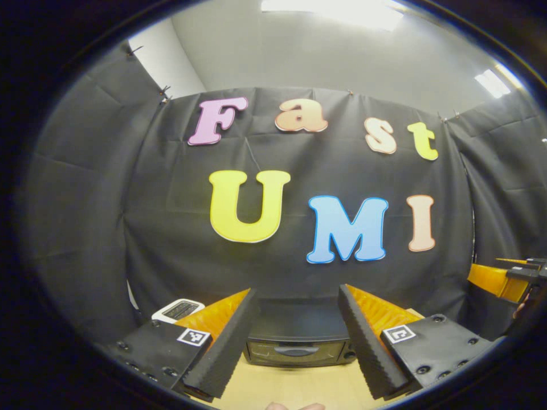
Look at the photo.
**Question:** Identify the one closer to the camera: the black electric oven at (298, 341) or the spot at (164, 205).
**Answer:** The black electric oven at (298, 341)

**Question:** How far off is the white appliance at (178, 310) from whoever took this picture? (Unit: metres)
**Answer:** 0.476 m

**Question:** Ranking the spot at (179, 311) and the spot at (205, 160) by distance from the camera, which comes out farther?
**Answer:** The spot at (205, 160)

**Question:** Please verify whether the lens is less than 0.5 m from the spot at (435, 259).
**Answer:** Nope

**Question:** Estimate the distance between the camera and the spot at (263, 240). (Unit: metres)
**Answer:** 0.728 m

